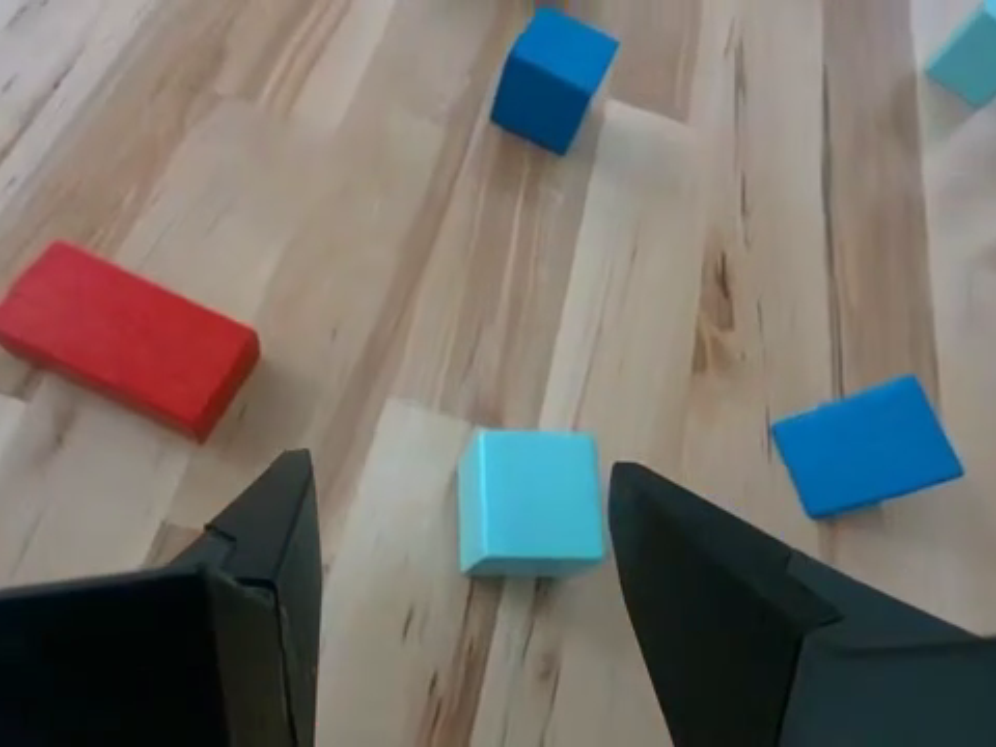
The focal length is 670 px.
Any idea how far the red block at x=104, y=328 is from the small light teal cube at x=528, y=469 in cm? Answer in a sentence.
A string stretched from the red block at x=104, y=328 to the small light teal cube at x=528, y=469 would measure 11.1 cm.
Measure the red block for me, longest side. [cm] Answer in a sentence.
The overall length of the red block works out to 6.1 cm.
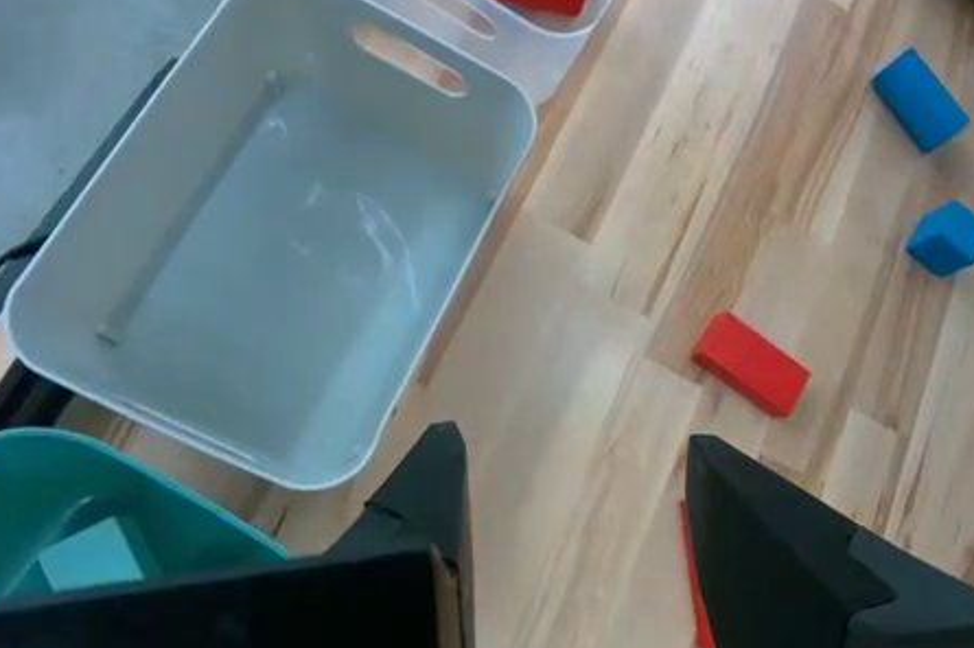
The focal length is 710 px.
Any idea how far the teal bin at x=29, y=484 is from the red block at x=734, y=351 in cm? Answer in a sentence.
A string stretched from the teal bin at x=29, y=484 to the red block at x=734, y=351 would measure 32.3 cm.
